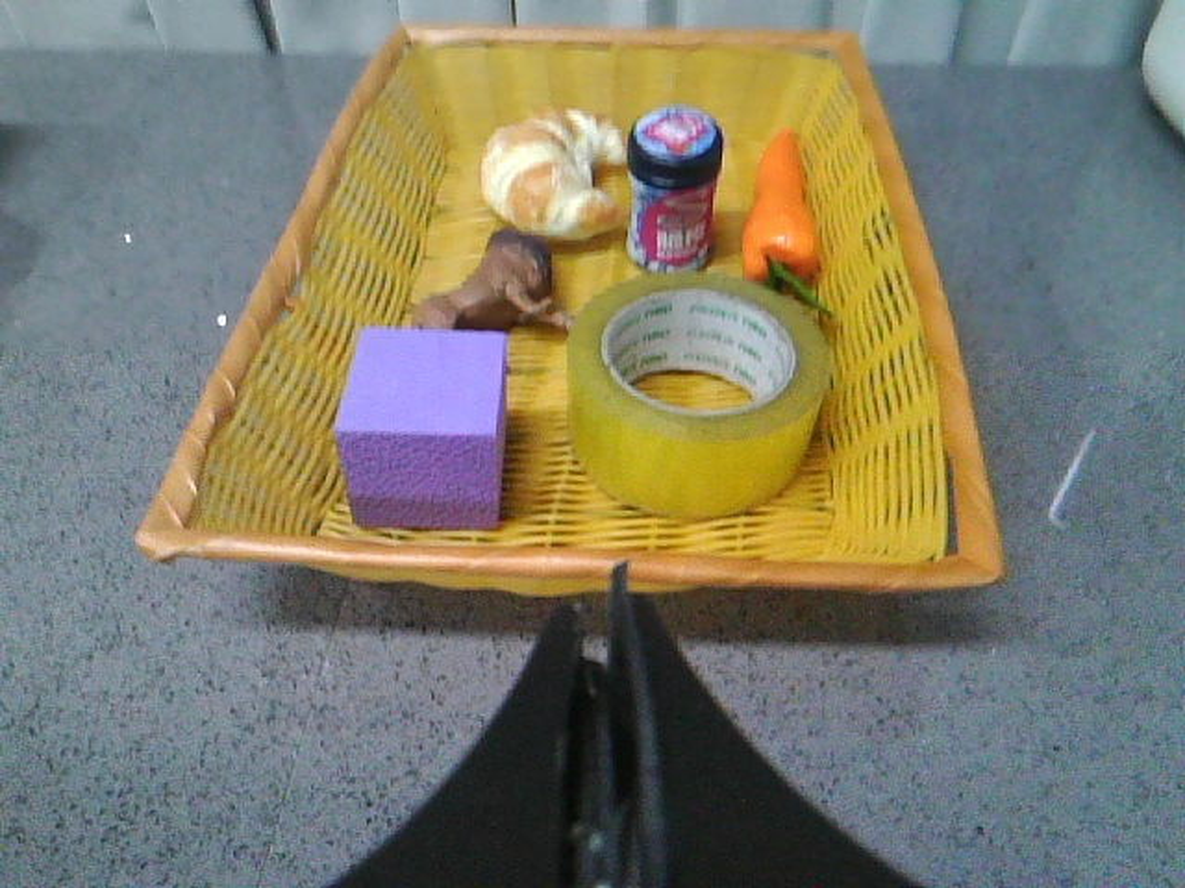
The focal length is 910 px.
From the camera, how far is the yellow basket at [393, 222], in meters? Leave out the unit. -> 0.501
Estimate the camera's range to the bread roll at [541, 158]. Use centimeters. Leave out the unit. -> 49.6
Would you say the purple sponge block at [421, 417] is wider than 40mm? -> yes
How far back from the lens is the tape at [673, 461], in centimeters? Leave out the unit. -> 35.6
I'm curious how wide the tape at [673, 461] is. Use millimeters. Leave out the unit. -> 102
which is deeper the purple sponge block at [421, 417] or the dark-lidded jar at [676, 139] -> dark-lidded jar
